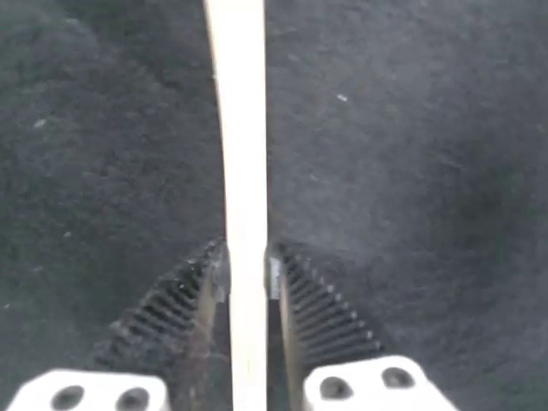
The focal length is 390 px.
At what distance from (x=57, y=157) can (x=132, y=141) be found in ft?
0.070

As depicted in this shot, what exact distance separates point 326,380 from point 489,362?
87mm

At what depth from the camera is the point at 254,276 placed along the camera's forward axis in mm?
119

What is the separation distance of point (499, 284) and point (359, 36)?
8.8cm

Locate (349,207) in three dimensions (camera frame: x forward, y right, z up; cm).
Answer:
(11.5, 2.2, -0.1)

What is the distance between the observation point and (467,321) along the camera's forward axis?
127 millimetres

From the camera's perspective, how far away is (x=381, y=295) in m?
0.124

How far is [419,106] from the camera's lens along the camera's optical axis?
0.106 m

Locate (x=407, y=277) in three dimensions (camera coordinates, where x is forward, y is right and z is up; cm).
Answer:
(12.2, 4.2, -2.3)

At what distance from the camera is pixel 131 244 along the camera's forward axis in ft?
0.388

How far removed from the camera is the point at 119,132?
0.354 feet

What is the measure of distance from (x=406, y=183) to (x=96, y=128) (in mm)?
88

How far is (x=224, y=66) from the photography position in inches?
3.98

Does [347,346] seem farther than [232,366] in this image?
No

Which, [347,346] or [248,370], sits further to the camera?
[248,370]

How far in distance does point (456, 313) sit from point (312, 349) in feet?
0.211

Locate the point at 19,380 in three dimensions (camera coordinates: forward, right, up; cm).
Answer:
(13.4, -8.7, -6.0)

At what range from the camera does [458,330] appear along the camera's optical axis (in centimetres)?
12.8

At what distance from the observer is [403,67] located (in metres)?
0.103

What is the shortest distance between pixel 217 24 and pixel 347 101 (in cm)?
3.9
